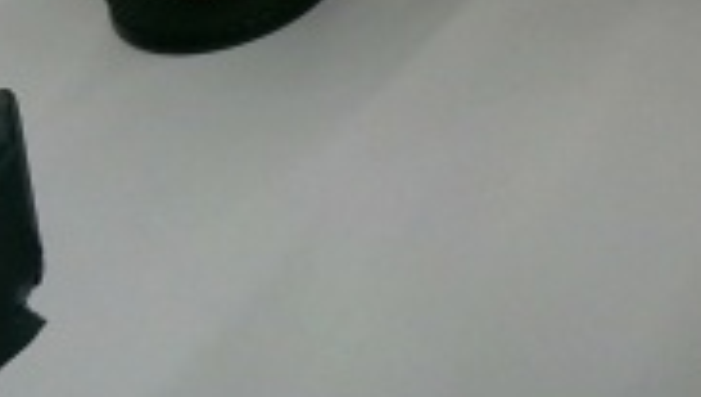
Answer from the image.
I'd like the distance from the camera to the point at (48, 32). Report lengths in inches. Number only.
11.6
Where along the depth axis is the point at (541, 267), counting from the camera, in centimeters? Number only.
17.5
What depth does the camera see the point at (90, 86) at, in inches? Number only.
10.3
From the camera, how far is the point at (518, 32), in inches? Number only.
9.2
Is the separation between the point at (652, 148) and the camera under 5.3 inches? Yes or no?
No
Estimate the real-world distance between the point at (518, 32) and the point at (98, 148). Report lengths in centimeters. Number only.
12.4
